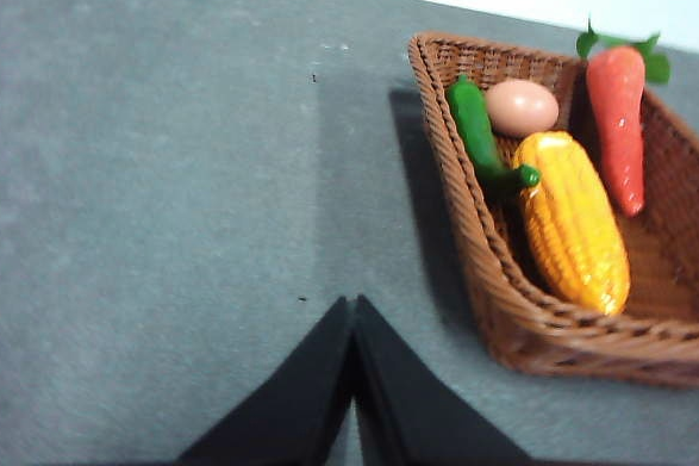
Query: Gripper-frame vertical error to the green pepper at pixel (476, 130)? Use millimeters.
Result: down 27 millimeters
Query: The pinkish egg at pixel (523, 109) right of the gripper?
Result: yes
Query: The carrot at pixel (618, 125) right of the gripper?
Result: yes
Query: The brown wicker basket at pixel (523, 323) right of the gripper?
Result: yes
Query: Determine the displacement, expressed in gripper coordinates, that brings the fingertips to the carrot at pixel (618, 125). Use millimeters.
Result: right 193 millimeters, down 31 millimeters, forward 282 millimeters
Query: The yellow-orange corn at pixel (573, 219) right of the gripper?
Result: yes
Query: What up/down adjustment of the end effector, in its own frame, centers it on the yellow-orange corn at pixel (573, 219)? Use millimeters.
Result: down 46 millimeters
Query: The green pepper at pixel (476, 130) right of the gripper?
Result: yes
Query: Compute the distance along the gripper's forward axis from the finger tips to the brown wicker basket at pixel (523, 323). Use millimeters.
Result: 75 millimeters
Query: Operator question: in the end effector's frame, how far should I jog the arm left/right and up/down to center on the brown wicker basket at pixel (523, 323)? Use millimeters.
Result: right 66 millimeters, down 56 millimeters
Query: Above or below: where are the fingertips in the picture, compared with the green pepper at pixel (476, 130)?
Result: below
